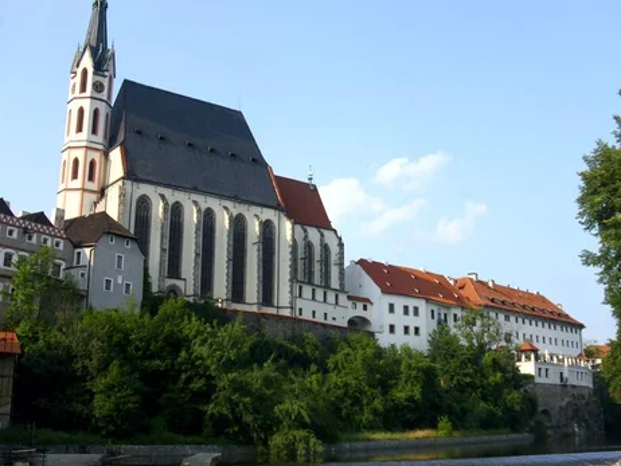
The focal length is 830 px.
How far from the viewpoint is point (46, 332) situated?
153ft

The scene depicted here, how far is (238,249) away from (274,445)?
31502 mm

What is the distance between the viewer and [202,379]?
4869 cm

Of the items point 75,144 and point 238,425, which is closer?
point 238,425

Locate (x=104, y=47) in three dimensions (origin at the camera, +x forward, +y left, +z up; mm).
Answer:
(74170, 18501, 16627)

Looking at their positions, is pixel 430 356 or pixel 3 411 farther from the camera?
pixel 430 356

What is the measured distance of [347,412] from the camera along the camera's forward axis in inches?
2314

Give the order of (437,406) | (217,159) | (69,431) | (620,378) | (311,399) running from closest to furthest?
(620,378), (69,431), (311,399), (437,406), (217,159)

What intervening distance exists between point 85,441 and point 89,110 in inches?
1457

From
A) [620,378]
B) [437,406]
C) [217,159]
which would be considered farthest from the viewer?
[217,159]

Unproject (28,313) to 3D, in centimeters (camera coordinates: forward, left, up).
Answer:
(4949, 1674, -479)

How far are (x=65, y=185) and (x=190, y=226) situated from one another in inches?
434

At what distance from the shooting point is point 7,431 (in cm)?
3893

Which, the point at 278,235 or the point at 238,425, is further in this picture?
the point at 278,235

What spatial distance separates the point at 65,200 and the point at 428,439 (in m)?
35.3

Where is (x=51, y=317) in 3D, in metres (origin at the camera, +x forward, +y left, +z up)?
(51.51, 16.00, -5.23)

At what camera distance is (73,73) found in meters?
72.7

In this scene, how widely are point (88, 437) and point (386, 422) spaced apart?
86.0 feet

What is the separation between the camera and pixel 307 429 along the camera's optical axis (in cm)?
4900

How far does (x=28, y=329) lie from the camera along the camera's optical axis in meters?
46.2

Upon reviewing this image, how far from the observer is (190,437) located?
153ft

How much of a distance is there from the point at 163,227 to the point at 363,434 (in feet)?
80.1

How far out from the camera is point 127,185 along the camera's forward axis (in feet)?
224
